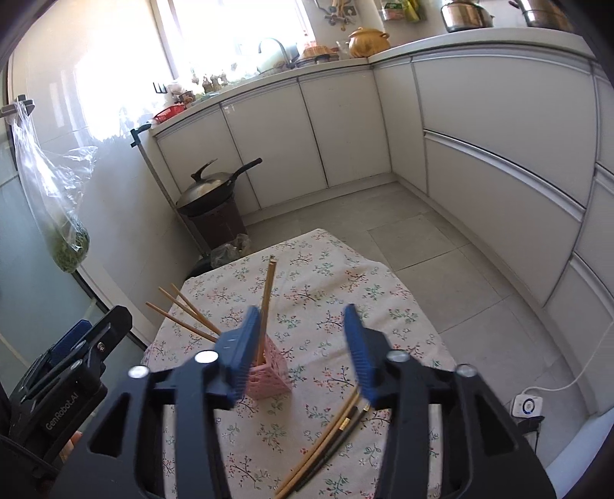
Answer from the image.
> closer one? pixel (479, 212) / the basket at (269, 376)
The basket at (269, 376)
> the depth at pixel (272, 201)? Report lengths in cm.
Around 132.4 cm
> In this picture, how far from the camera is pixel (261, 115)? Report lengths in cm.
Around 102.7 cm
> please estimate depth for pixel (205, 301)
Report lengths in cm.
Around 55.3 cm
